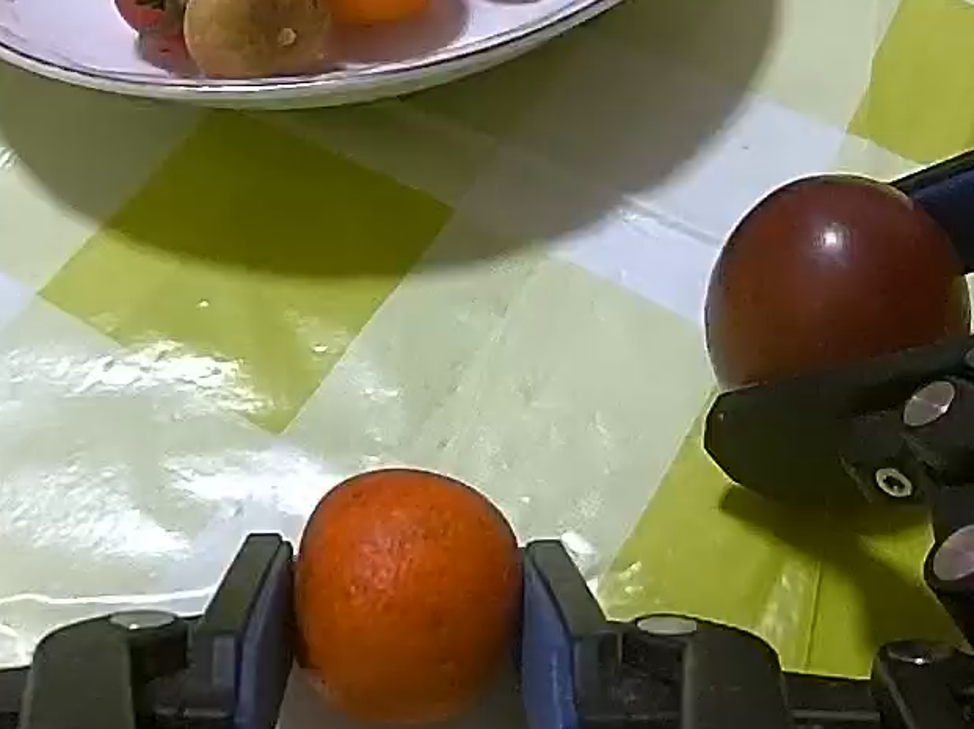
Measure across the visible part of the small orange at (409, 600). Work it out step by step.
Physical size ≈ 3.1 cm
Edges: (409, 469), (409, 726)
Size in the image = 726 − 469 = 257 px
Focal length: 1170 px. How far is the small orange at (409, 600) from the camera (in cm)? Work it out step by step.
Distance = focal length × physical size ÷ size in the image = 1170 × 3.1 ÷ 257 = 14.1 cm
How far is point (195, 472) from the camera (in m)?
0.183
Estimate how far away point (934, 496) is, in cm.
11.4
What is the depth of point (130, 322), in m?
0.201
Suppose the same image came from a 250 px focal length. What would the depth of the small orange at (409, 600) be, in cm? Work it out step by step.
Distance = focal length × physical size ÷ size in the image = 250 × 3.1 ÷ 257 = 3.0 cm
